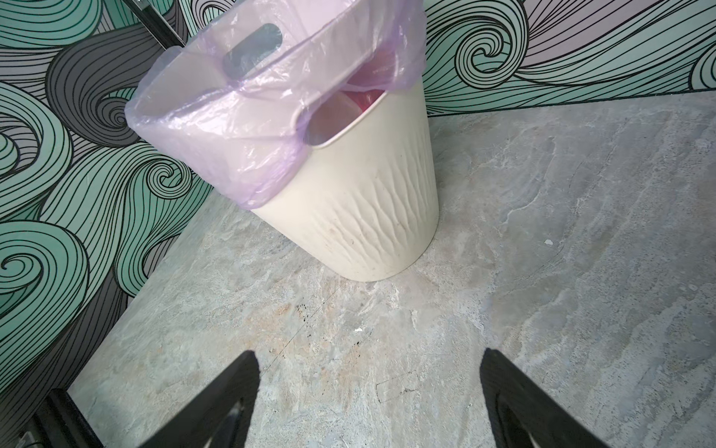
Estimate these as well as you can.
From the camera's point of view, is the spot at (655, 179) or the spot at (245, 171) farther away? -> the spot at (655, 179)
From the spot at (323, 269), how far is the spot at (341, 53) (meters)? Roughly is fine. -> 0.34 m
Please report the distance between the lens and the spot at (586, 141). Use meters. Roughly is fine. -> 0.38 m
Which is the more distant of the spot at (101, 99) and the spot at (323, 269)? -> the spot at (101, 99)
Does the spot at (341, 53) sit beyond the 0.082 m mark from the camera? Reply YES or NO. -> YES
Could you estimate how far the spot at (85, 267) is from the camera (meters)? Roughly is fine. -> 0.56 m
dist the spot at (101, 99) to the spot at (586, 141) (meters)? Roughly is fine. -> 0.94 m
